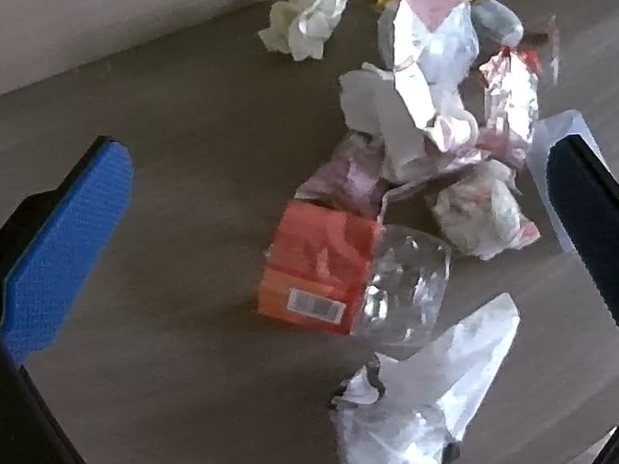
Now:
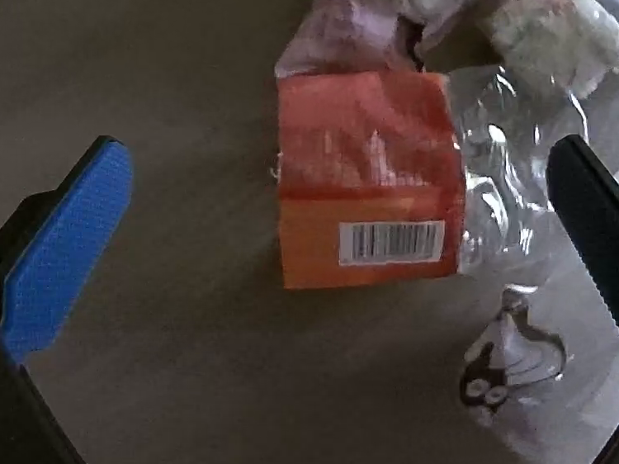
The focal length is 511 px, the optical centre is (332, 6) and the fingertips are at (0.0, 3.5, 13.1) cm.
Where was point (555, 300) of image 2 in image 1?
[399, 369]
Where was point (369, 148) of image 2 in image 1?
[319, 255]
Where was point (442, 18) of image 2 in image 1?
[410, 184]
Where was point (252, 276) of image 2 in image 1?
[245, 302]
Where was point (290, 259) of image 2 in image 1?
[263, 298]
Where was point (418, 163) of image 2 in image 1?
[343, 270]
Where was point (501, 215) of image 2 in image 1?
[385, 312]
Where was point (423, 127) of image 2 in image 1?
[355, 252]
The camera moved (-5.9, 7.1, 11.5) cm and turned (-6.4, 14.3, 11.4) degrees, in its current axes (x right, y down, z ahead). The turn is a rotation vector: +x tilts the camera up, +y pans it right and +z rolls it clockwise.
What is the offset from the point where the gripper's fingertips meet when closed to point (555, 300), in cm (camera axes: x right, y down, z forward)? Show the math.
Same point in image 1: (399, 369)
Lens distortion: significant, but it mostly cancels in the depth
Without the rotation = (399, 369) rotated by (6.4, -14.3, -11.4) degrees = (331, 278)
Shift in x = 331 - 555 = -224 px
Pixels from centre = 331 - 332 = -1 px
Depth = (focal length * move right - pixels from centre * move ahead) / shift = (511 * (-5.9) - (-1) * 11.5) / (-224) = (-3014.9 - (-11.5)) / (-224) = -3003.4 / (-224) = 13.4 cm
Right of the camera ~ 7.3 cm
Down from the camera ~ 9.5 cm
Offset = (right, down, depth) - fingertips = (7.3, 9.5, 13.4) - (0.0, 3.5, 13.1) = (7.3, 6.0, 0.3) cm
Between the fingers? no
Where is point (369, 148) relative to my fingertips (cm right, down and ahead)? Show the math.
Same point in image 1: (319, 255)
Lens distortion: significant, but it mostly cancels in the depth
Without the rotation = (319, 255) rotated by (6.4, -14.3, -11.4) degrees = (236, 203)
Shift in x = 236 - 369 = -133 px
Pixels from centre = 236 - 332 = -96 px
Depth = (focal length * move right - pixels from centre * move ahead) / shift = (511 * (-5.9) - (-96) * 11.5) / (-133) = (-3014.9 - (-1104)) / (-133) = -1910.9 / (-133) = 14.4 cm
Right of the camera = (x - centre x) * depth / focal length = (369 - 332) * 14.4 / 511 = 1.0 cm
Down from the camera = (y - centre y) * depth / focal length = (148 - 6) * 14.4 / 511 = 4.0 cm
Offset = (right, down, depth) - fingertips = (1.0, 4.0, 14.4) - (0.0, 3.5, 13.1) = (1.0, 0.5, 1.3) cm
Between the fingers? maybe
